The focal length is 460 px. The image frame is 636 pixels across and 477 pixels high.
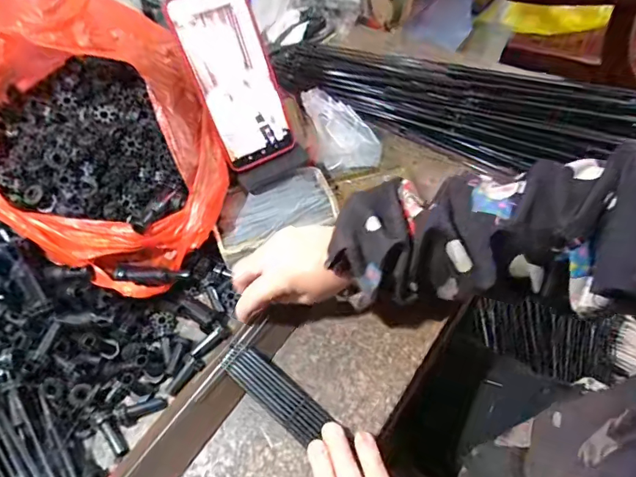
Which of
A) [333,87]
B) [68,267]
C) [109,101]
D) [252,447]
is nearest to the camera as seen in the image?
[252,447]

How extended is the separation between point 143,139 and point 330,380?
0.968 ft

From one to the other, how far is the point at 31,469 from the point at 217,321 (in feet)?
0.59

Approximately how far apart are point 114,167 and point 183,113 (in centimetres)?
8.5

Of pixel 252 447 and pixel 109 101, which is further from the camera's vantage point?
pixel 109 101

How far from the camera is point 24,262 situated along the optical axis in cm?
40.5

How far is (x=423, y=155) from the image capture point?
0.57 meters

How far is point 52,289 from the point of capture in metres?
0.41

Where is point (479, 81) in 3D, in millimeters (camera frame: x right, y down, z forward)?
(205, -198, 597)

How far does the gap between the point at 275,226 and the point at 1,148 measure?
10.67 inches

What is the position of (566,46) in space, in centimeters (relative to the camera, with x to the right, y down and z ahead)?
(74.5, -57.5, 142.0)

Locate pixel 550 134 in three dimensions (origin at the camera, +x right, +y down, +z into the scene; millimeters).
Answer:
(266, -119, 534)

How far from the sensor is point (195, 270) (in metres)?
0.46

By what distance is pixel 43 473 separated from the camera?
33.3cm

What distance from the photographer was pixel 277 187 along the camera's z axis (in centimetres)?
49.8

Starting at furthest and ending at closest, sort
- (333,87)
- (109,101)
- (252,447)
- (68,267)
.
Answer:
(333,87)
(109,101)
(68,267)
(252,447)

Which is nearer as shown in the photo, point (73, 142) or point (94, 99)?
point (73, 142)

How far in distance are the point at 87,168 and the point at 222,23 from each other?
0.19m

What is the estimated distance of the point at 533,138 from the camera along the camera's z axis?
0.54m

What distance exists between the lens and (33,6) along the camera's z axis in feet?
1.46

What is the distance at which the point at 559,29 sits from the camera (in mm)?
1504

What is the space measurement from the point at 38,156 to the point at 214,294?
205 mm
